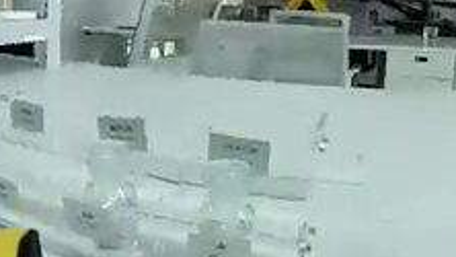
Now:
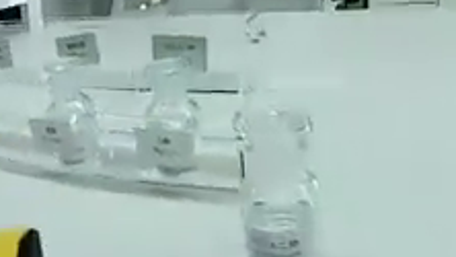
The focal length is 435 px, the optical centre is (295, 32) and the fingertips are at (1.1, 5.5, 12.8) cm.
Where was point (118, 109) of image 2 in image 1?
[166, 202]
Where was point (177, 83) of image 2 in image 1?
[236, 186]
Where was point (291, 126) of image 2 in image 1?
out of view
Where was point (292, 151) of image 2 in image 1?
out of view
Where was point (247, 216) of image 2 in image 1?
out of view
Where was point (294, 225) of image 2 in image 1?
out of view
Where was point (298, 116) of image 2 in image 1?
out of view
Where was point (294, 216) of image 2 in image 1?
out of view
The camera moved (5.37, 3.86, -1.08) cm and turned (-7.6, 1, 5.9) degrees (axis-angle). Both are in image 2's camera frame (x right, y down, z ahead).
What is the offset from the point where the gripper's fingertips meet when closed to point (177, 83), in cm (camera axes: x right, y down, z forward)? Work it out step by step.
Same point in image 1: (236, 186)
Lens distortion: small
Corrected for the turn = (236, 186) rotated by (7.6, -1, -5.9) degrees = (243, 129)
Parallax in x = 243 − 177 = 66 px
Pixels from centre = 243 − 295 = -52 px
Depth = (focal length × move right − pixels from centre × move ahead) ÷ parallax = (435 × 5.37 − (-52) × (-1.08)) ÷ 66 = (2335.95 − 56.16) ÷ 66 = 2279.79 ÷ 66 = 34.5 cm
Right of the camera ≈ -9.6 cm
Down from the camera ≈ 4.1 cm
From the fingertips = (right, down, depth) − fingertips = (-9.6, 4.1, 34.5) − (1.1, 5.5, 12.8) = (-10.7, -1.4, 21.7) cm
Would the fingertips close on that exact spot? no
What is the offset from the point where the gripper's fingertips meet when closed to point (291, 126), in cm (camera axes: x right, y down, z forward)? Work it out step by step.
Same point in image 1: out of view, so can't triangulate
Estimated depth ≈ 21.3 cm
Right of the camera = (x − centre x) × depth ÷ focal length = (291 − 295) × 21.3 ÷ 435 = -0.2 cm
Down from the camera = (y − centre y) × depth ÷ focal length = (126 − 32) × 21.3 ÷ 435 = 4.6 cm
From the fingertips = (right, down, depth) − fingertips = (-0.2, 4.6, 21.3) − (1.1, 5.5, 12.8) = (-1.3, -0.9, 8.5) cm
Would the fingertips close on that exact spot? no
